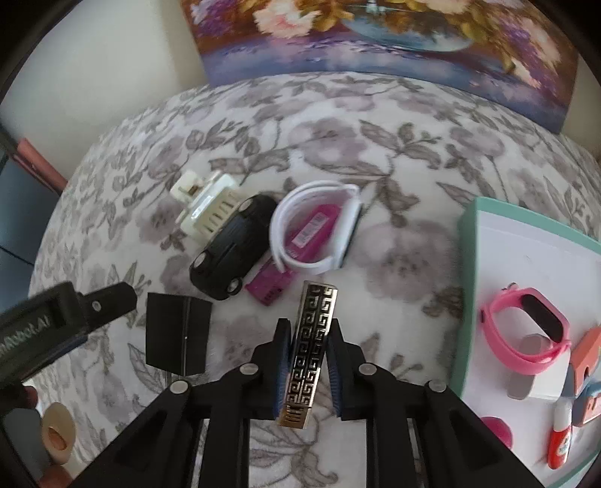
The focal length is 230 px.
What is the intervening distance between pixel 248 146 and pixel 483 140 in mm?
243

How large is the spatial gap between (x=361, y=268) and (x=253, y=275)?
0.231ft

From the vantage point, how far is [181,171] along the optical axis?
0.209 m

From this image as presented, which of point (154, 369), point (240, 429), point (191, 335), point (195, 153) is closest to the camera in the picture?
point (240, 429)

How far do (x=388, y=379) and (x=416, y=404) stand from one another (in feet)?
0.045

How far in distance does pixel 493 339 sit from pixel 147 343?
8.46 inches

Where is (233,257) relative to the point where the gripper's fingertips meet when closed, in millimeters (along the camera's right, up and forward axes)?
(-44, 41, 7)

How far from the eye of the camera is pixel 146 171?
0.756ft

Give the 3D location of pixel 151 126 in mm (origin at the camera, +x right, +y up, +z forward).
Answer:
(-267, 241, 284)

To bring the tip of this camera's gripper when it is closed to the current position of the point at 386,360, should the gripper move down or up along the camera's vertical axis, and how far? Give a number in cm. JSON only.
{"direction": "down", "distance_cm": 2.0}

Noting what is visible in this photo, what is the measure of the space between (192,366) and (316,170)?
6.59 inches

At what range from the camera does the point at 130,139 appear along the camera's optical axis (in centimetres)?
29.3

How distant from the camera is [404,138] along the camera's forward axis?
17.1 centimetres

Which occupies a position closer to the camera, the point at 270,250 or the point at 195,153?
the point at 270,250

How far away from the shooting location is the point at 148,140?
10.46 inches

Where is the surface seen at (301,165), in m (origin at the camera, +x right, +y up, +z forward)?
(-0.003, 0.081, 0.177)

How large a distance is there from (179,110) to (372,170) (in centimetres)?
33.7

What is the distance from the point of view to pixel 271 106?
220 millimetres

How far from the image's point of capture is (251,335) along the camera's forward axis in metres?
0.140

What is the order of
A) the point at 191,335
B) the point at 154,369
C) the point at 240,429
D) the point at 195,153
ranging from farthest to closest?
the point at 195,153 → the point at 154,369 → the point at 191,335 → the point at 240,429

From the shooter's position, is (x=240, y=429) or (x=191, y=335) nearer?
(x=240, y=429)

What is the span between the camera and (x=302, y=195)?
0.438 ft

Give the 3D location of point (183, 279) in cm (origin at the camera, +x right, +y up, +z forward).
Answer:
(-9.5, -1.1, 16.3)

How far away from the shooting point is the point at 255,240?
0.469 feet

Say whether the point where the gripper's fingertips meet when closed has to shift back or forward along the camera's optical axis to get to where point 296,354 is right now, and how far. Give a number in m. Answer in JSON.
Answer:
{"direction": "back", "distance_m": 0.023}

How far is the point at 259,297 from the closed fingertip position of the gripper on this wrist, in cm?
3.4

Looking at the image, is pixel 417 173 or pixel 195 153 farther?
pixel 195 153
